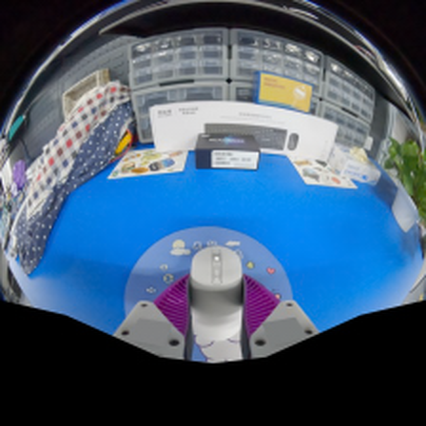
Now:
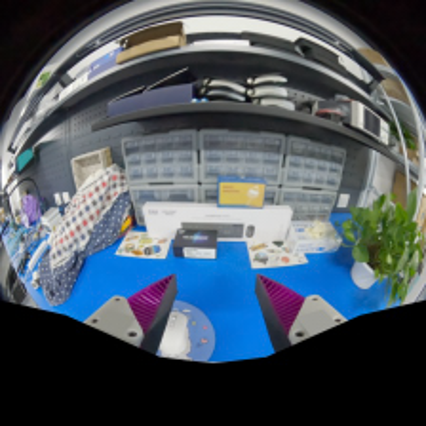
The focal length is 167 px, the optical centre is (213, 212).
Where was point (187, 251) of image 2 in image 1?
[217, 157]
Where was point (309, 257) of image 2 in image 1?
[356, 183]
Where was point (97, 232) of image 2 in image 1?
[85, 154]
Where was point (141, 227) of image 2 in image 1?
[145, 144]
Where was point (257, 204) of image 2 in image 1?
[303, 108]
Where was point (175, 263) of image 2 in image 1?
[199, 176]
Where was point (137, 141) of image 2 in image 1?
[149, 42]
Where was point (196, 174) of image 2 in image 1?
[226, 69]
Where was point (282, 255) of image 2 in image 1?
[331, 176]
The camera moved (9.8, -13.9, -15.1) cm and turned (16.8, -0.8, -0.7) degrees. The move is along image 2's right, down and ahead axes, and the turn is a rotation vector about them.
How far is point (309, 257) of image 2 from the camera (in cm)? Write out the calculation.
Same point in image 1: (356, 183)
Lens distortion: too large to triangulate
Depth ≈ 51.5 cm
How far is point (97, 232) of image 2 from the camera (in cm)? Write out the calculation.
Same point in image 1: (85, 154)
Lens distortion: too large to triangulate
Depth ≈ 52.0 cm
